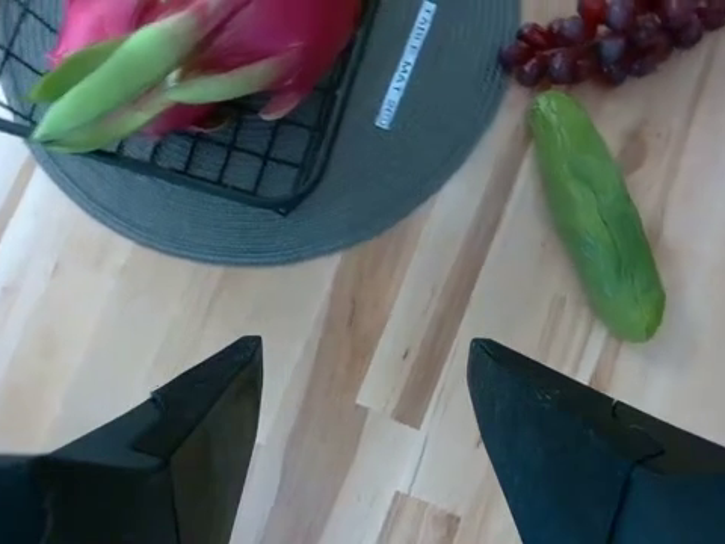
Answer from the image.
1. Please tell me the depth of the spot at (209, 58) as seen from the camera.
It's about 20.9 centimetres away.
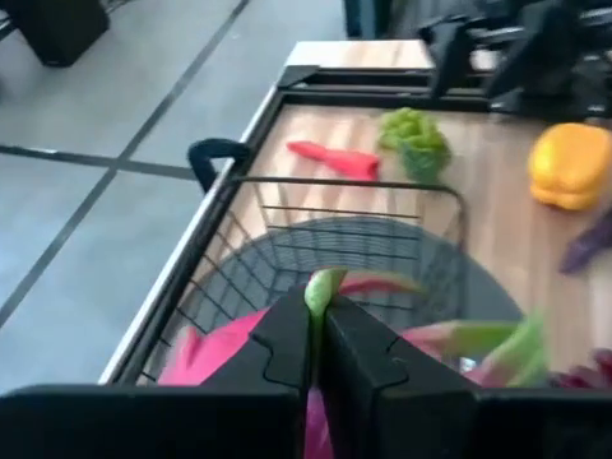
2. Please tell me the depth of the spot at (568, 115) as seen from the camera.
It's about 52.7 centimetres away.
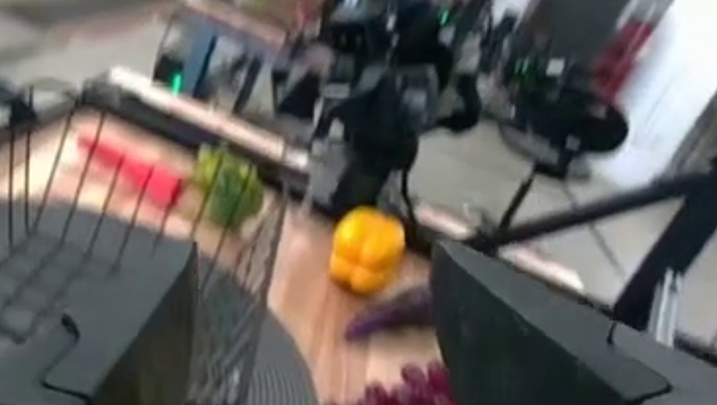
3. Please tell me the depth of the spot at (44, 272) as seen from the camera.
It's about 46.6 centimetres away.
